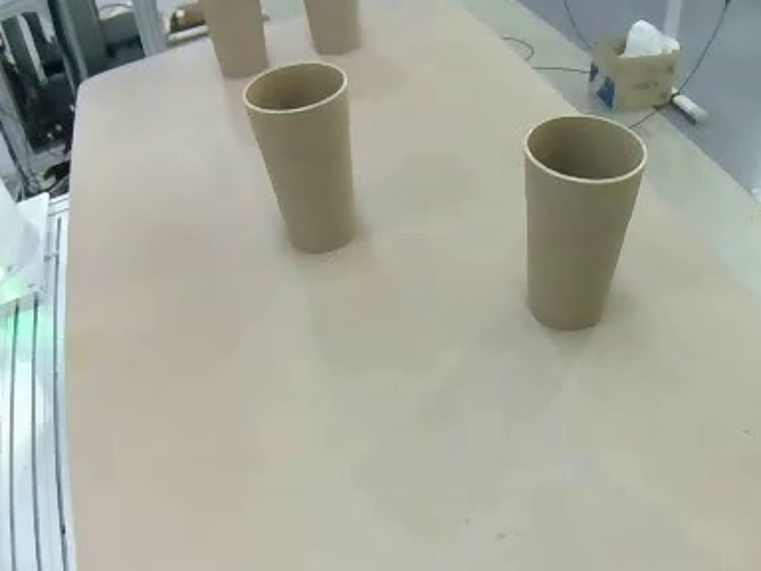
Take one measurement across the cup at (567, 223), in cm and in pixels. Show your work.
Physical size ≈ 7.3 cm
Opposite edges: (528, 223), (627, 223)
Size in pixels = 627 - 528 = 99 px
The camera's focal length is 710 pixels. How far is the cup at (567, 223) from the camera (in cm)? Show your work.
Depth = focal length · physical size / size in pixels = 710 · 7.3 / 99 = 52.4 cm
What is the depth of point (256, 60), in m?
0.89
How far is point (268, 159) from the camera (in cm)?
57.3
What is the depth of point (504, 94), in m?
0.83
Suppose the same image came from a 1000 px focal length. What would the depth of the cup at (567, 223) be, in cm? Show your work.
Depth = focal length · physical size / size in pixels = 1000 · 7.3 / 99 = 73.7 cm
